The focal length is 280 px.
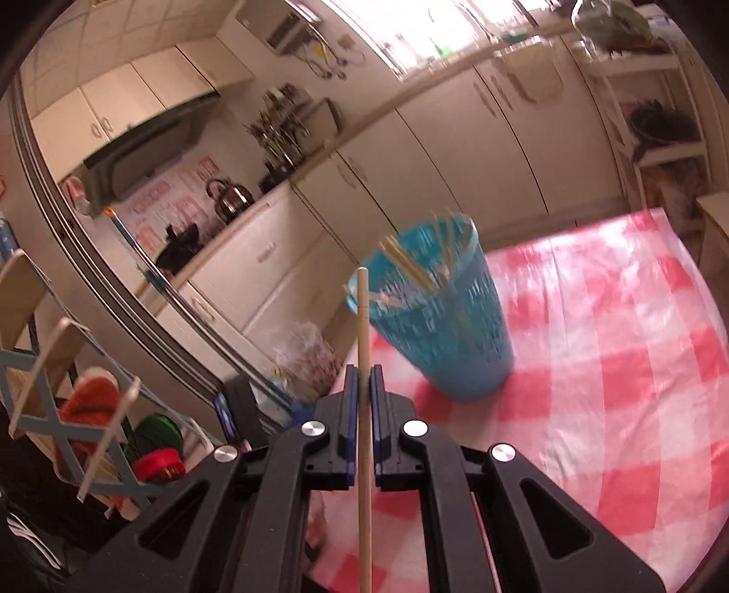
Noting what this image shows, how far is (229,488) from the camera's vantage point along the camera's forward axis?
0.054 metres

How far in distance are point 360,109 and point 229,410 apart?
5.796 feet

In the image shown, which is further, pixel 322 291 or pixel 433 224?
pixel 322 291

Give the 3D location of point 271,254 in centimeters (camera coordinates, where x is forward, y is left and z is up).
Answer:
(130.7, 45.4, 24.6)

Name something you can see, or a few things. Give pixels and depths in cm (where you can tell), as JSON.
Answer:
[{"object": "single wooden chopstick", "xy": [363, 319], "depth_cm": 14.7}, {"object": "red-and-white checked cloth", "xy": [615, 365]}, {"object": "teal perforated holder", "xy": [460, 329], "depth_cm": 21.2}]

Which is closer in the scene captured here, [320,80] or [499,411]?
[499,411]

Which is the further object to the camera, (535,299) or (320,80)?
(320,80)

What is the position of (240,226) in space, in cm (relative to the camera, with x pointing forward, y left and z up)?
(119.5, 58.3, 37.2)

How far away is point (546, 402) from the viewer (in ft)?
0.704

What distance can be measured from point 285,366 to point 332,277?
677 millimetres

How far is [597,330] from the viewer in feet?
0.721

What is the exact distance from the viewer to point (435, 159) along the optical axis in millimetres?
1018

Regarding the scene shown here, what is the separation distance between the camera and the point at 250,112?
1.645 m

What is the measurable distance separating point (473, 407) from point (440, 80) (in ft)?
3.475

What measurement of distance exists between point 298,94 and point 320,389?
177.5cm

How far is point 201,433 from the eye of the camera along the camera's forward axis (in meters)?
0.426

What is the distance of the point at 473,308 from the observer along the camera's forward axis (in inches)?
8.29

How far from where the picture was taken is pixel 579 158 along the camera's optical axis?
0.702 m
